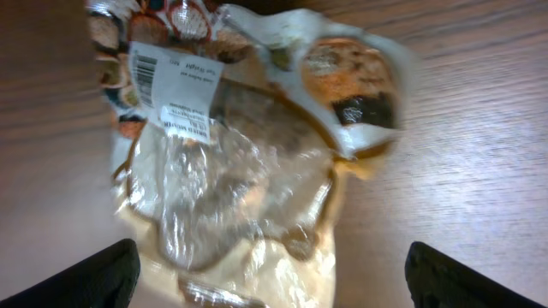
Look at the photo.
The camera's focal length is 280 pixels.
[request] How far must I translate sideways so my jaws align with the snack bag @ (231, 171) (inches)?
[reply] Left: 0.8 in.
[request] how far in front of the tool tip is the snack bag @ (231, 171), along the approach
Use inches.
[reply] 1.9 in.
